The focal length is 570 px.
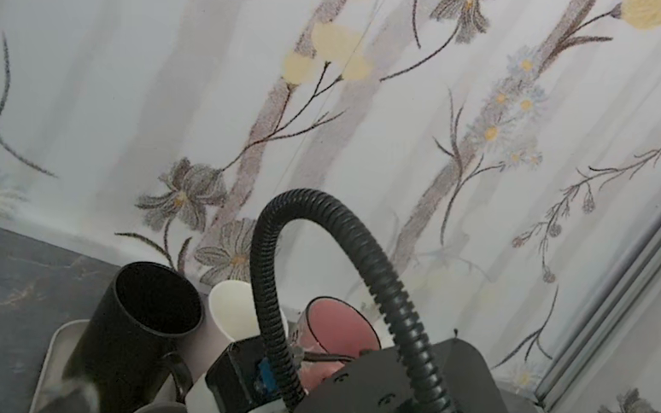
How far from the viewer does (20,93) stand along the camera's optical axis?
2.005 feet

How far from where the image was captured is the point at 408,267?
0.846m

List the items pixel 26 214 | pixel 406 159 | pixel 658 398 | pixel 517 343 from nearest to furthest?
pixel 26 214
pixel 406 159
pixel 658 398
pixel 517 343

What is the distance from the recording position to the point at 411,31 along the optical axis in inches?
26.32

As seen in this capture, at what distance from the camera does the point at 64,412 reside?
10.3cm

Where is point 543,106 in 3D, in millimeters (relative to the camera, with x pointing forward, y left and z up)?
(761, -298, 131)

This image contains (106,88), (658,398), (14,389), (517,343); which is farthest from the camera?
(517,343)

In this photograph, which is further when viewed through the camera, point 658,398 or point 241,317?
point 658,398

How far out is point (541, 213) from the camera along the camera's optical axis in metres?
0.858

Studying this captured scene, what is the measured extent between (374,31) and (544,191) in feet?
1.195

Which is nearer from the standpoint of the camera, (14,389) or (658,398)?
(14,389)

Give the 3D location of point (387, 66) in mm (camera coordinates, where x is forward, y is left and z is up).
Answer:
(686, -73, 163)

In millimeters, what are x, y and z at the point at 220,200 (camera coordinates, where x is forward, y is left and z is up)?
(726, 131, 12)

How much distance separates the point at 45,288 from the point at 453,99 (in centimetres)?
49.6

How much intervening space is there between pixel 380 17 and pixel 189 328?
37.2 centimetres

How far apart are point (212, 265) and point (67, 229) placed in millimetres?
173

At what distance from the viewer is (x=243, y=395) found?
27.5 centimetres

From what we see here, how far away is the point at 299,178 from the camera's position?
28.97 inches

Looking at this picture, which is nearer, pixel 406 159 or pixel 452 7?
pixel 452 7

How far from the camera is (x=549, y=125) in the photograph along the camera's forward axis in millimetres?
781

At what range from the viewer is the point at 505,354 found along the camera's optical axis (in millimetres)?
981

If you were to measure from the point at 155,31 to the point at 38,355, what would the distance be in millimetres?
304

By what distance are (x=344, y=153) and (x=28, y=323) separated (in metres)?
0.370
